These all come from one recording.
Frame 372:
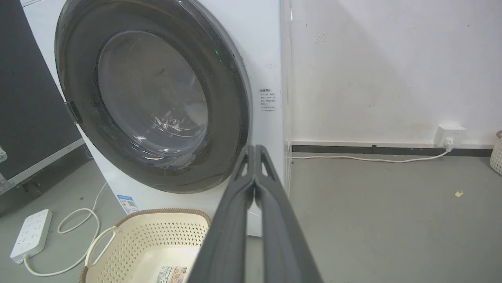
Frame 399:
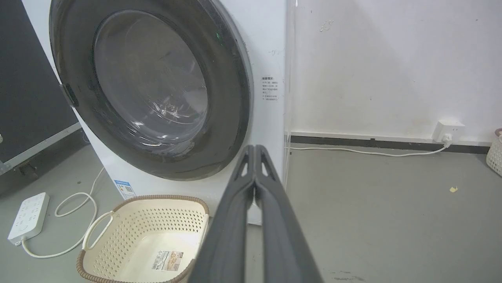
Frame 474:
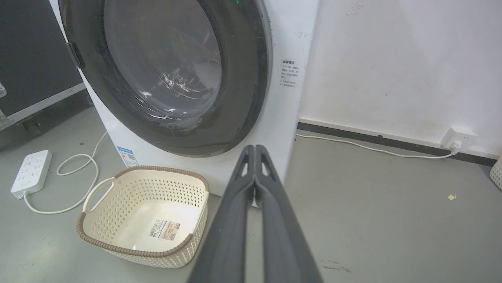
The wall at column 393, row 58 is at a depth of 708 mm.
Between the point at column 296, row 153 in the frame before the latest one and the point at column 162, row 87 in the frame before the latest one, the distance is 695 mm.
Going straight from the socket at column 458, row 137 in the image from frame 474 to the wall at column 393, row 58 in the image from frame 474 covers 461 mm.
